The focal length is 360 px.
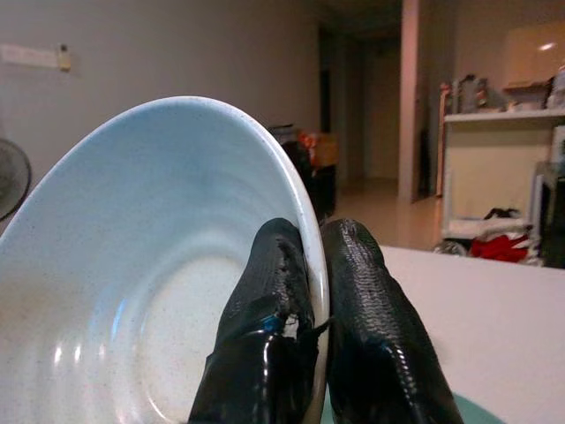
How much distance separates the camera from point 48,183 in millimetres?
147

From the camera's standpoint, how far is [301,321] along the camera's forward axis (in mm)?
60

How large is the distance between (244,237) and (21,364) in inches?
4.02

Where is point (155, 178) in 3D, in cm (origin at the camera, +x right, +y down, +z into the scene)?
(-5.1, -1.2, 14.5)

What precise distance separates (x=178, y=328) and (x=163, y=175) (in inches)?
2.36

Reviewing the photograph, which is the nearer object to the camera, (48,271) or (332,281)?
(332,281)

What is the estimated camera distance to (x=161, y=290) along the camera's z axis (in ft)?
0.496

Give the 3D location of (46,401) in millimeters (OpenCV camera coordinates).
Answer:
(-90, 73, 137)

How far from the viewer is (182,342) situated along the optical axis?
13.6 centimetres

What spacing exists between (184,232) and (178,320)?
0.113 ft

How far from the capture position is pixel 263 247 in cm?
7.4

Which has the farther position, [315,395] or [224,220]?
[224,220]

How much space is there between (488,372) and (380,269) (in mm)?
388

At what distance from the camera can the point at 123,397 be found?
137 mm

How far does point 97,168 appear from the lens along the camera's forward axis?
14.7 cm

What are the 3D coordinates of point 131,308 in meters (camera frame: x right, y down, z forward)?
(-0.064, 0.043, 0.153)

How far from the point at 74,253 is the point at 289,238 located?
121mm

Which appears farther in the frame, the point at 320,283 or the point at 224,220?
the point at 224,220

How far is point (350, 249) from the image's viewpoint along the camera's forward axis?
7.3 cm

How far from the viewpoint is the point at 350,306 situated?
62 mm

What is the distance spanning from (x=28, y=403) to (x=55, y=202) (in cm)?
7.7
